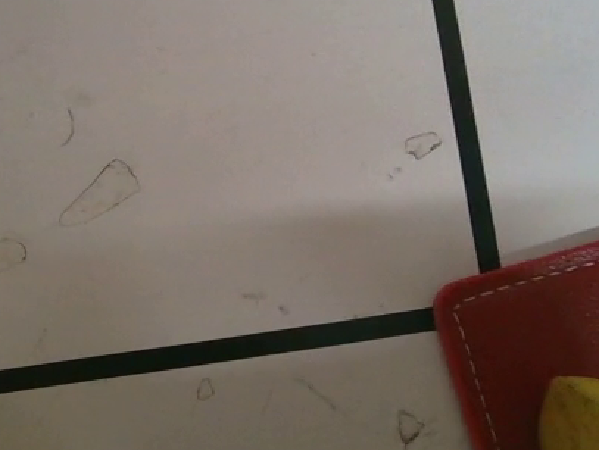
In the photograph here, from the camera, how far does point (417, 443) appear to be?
0.103 meters

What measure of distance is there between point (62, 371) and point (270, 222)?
44 mm

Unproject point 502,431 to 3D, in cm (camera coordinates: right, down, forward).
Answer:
(3.4, 3.5, 10.3)

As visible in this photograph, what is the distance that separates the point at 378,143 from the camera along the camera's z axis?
0.104 meters

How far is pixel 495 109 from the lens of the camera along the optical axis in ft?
0.346

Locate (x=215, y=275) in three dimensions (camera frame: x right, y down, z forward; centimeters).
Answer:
(-1.5, 0.9, 10.0)

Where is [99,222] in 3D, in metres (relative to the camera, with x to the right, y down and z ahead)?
(-0.035, 0.000, 0.099)

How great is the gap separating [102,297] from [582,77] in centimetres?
9.3

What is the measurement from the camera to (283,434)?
101 mm

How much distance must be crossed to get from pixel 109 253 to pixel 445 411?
6.4 centimetres

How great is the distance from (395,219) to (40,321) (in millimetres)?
64

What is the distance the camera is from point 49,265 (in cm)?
9.8

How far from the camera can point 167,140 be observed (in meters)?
0.100

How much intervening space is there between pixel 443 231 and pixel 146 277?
52mm

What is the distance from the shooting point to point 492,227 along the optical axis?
10.5 cm

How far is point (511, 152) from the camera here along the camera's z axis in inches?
4.16

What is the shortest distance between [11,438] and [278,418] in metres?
0.046

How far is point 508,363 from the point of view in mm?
103
